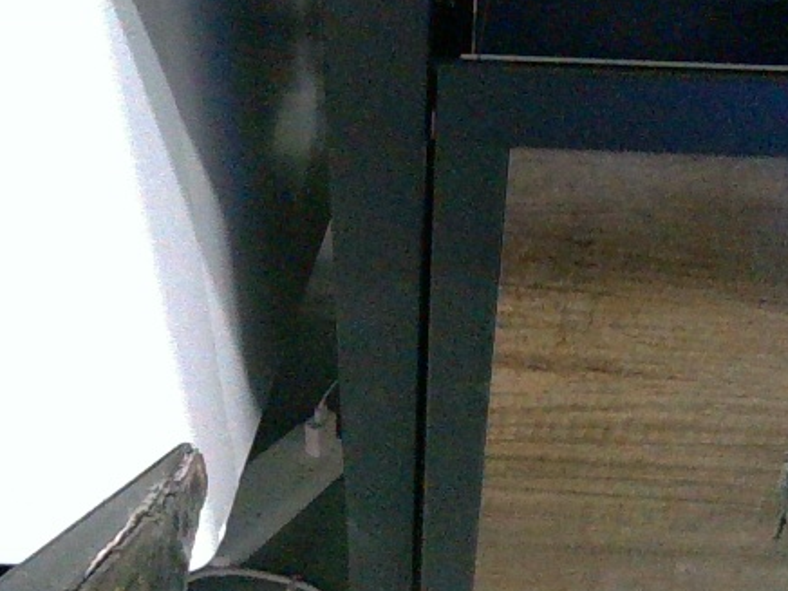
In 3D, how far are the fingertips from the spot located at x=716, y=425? 9.8 inches
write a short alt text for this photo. a dark-framed cabinet with a wood-grain panel beside a bright white glowing surface.
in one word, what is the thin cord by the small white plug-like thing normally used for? power
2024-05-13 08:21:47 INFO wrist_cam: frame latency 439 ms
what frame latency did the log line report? 439 ms
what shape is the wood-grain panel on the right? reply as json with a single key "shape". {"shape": "rectangular"}
